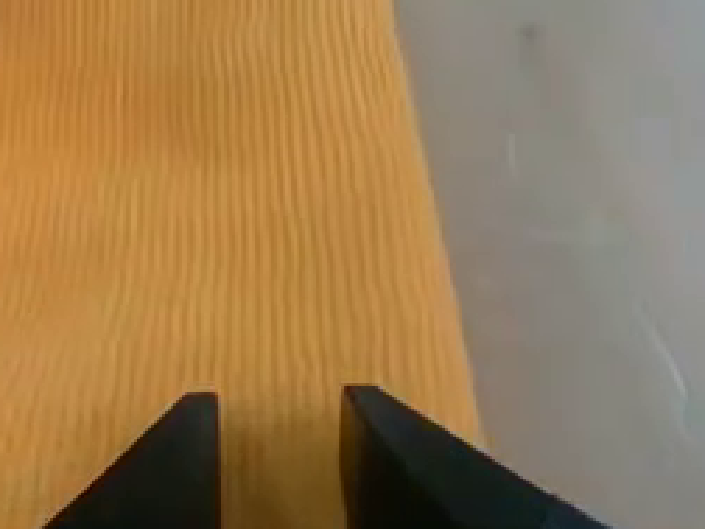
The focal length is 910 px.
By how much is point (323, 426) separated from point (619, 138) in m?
0.08

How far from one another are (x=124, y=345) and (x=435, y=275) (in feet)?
0.15

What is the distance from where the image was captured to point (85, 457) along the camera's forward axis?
11.5cm

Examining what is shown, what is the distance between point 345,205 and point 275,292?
1.8 cm

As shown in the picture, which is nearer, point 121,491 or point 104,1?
point 121,491

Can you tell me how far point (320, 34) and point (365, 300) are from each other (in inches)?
2.07

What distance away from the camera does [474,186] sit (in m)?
0.16

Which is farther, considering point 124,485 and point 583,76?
point 583,76

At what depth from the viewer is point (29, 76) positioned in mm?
155

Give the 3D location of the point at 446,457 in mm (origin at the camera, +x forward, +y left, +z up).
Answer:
(87, -8, -18)

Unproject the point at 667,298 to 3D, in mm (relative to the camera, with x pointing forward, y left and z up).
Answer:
(151, -48, -5)

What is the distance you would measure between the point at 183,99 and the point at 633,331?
0.265ft

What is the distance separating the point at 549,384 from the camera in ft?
0.46

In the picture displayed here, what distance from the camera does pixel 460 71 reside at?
0.18 meters

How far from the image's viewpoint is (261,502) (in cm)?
11.4

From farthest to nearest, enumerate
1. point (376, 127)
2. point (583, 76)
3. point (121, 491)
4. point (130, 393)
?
1. point (583, 76)
2. point (376, 127)
3. point (130, 393)
4. point (121, 491)

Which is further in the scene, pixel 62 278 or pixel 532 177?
pixel 532 177

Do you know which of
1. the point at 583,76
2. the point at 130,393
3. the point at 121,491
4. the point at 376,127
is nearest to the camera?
the point at 121,491

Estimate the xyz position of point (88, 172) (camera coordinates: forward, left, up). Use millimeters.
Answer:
(146, 44, 15)

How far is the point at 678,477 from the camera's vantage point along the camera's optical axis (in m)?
0.13

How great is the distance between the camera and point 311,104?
0.491ft

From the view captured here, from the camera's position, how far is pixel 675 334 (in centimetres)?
14.7

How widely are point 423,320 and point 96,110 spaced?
67 mm
